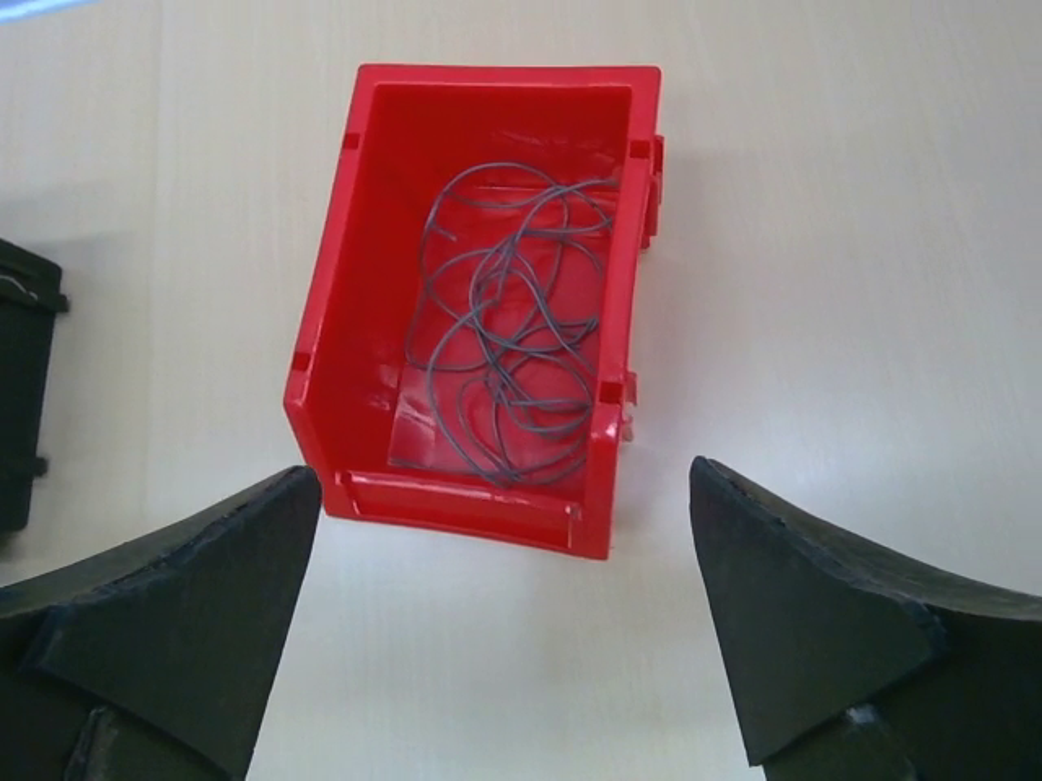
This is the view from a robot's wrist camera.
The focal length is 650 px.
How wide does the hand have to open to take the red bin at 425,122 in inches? The estimated width of the red bin at 425,122 is 4.6 inches.
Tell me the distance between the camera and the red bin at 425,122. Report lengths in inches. The camera is separated from the red bin at 425,122 by 10.3 inches.
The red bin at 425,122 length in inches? The overall length of the red bin at 425,122 works out to 7.0 inches.
